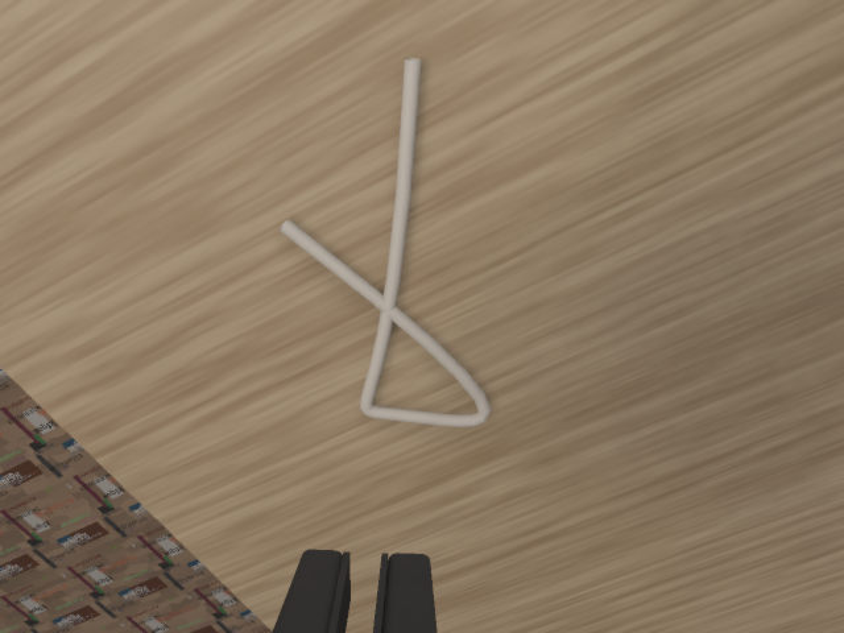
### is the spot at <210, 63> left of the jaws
yes

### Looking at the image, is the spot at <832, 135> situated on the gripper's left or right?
right

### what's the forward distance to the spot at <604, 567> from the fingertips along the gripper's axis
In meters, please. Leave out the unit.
0.223

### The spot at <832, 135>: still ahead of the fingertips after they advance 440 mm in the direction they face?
no

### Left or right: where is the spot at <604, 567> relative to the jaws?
right

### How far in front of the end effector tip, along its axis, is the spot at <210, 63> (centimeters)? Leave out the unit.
16.9

